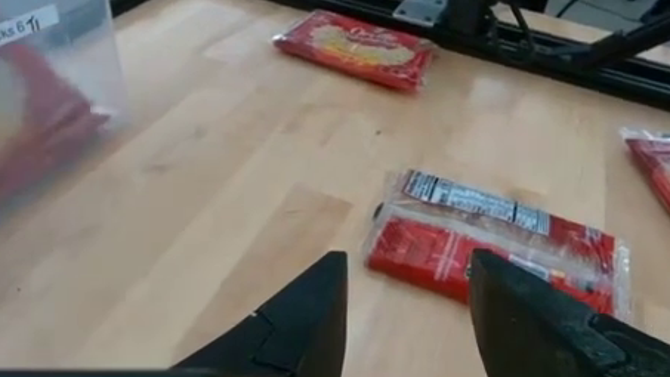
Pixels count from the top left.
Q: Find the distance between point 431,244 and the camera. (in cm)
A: 31.5
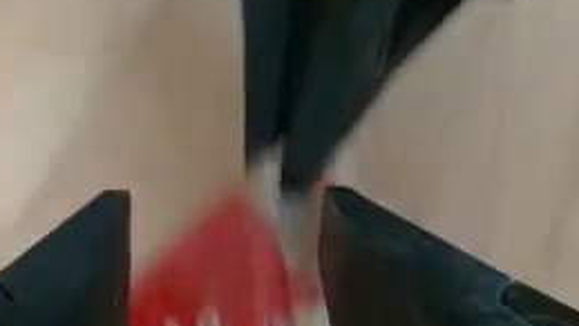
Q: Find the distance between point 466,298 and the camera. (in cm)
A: 7.5
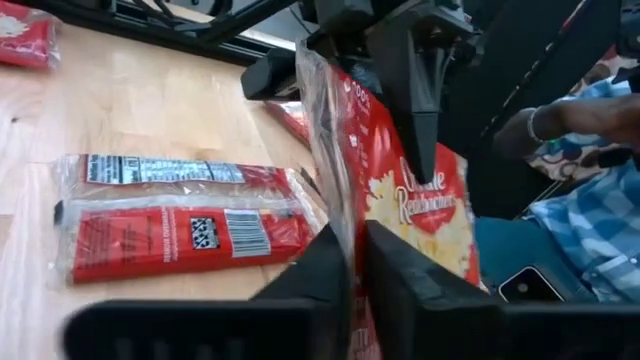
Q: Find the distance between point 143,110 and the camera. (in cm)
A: 30.5
